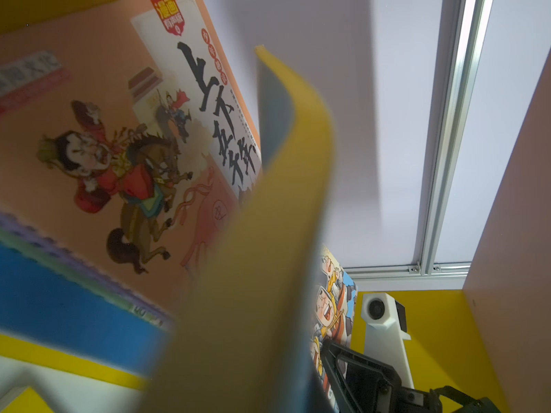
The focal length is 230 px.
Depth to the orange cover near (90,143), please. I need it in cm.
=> 8.6
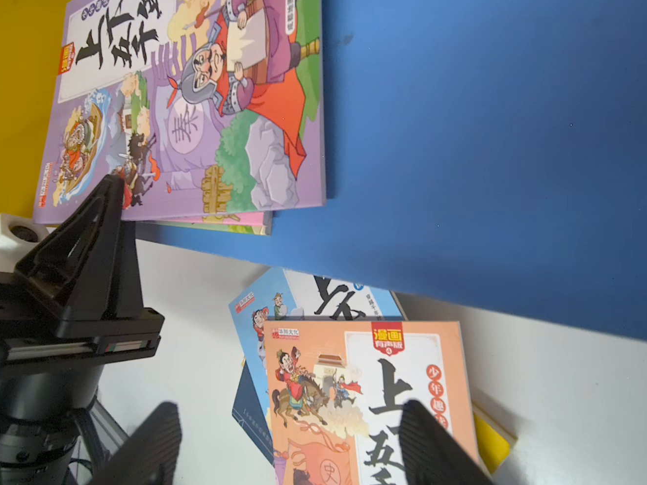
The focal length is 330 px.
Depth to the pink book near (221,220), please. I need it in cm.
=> 16.5
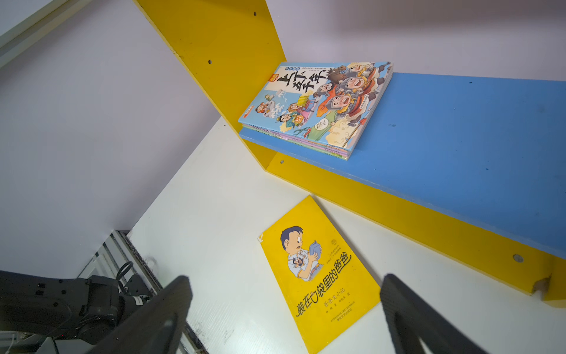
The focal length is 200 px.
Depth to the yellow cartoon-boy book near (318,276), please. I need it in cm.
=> 35.2
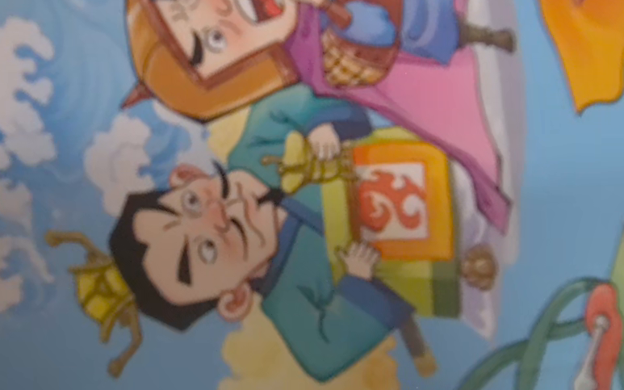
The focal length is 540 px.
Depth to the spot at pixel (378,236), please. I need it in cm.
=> 7.4
